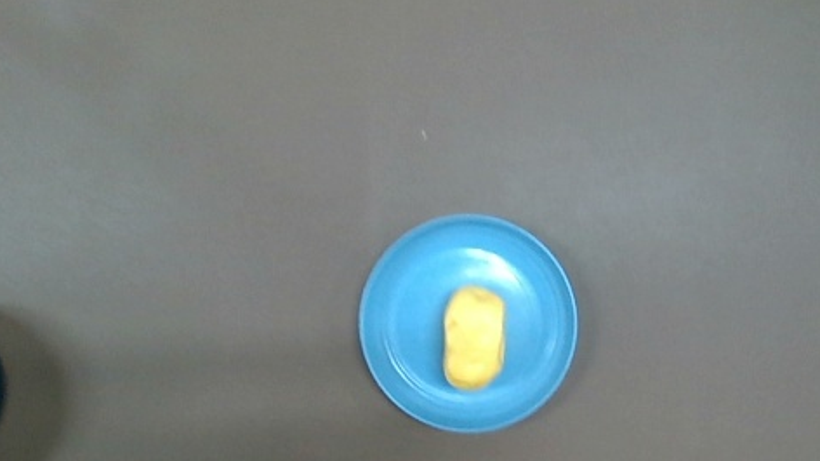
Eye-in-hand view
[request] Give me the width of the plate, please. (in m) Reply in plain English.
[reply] 0.198 meters wide.
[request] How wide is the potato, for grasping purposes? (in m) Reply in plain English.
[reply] It measures about 0.053 meters.
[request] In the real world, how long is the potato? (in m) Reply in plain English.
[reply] I'd put the potato at 0.090 meters.
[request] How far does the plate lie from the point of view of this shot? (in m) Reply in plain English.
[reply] That's 0.624 meters.
